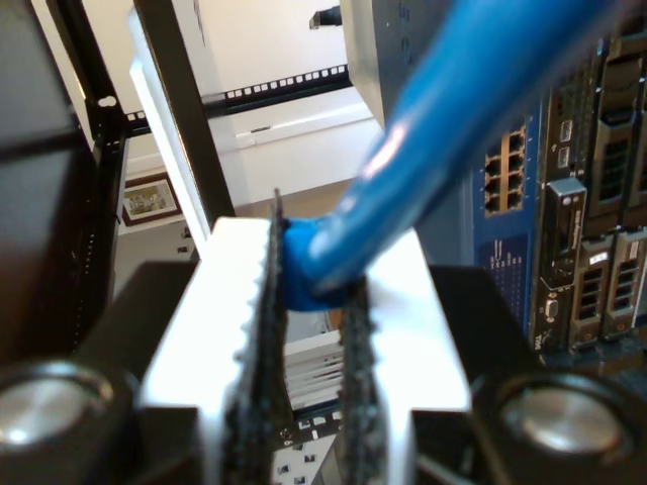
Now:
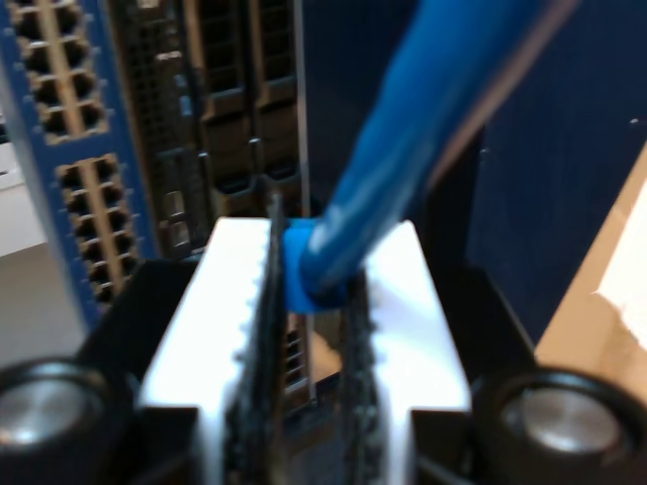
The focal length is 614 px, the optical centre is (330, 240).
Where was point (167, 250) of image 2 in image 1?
[548, 171]
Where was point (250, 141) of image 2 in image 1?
[640, 79]
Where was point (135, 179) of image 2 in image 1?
[539, 108]
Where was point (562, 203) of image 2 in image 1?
out of view
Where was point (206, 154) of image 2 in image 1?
[602, 88]
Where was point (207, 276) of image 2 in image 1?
on the gripper
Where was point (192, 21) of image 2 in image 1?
out of view
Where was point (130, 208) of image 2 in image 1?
[529, 133]
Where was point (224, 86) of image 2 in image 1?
[632, 29]
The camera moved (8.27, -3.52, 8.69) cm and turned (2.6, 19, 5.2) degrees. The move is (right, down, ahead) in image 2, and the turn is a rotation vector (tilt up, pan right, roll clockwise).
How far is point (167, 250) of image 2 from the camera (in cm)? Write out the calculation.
Same point in image 1: (548, 171)
Lens distortion: small
Corrected for the turn = (548, 171) rotated by (-2.6, -19, -5.2) degrees = (330, 193)
Parallax in x = 330 − 167 = 163 px
Pixels from centre = 330 − 330 = 0 px
Depth = (focal length × move right − pixels from centre × move ahead) / parallax = (614 × 8.27 − 0 × 8.69) / 163 = (5077.78 − 0) / 163 = 5077.78 / 163 = 31.2 cm
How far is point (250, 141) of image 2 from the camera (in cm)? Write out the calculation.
Same point in image 1: (640, 79)
Lens distortion: small
Corrected for the turn = (640, 79) rotated by (-2.6, -19, -5.2) degrees = (400, 107)
Parallax in x = 400 − 250 = 150 px
Pixels from centre = 400 − 330 = 70 px
Depth = (focal length × move right − pixels from centre × move ahead) / parallax = (614 × 8.27 − 70 × 8.69) / 150 = (5077.78 − 608.3) / 150 = 4469.48 / 150 = 29.8 cm
